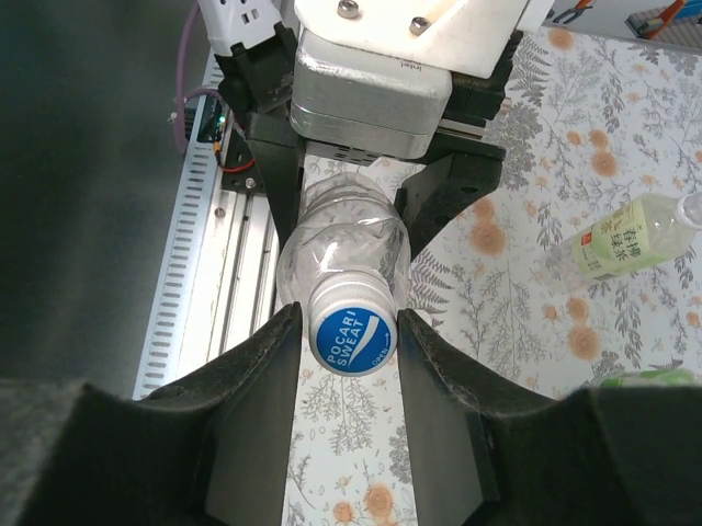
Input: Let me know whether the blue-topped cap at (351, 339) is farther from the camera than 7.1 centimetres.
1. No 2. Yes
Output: 2
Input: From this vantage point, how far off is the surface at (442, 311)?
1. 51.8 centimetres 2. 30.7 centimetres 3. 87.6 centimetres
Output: 1
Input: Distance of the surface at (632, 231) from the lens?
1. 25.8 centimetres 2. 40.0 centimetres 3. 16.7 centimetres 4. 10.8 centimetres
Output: 2
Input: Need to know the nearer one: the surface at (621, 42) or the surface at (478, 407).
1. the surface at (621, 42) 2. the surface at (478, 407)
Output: 2
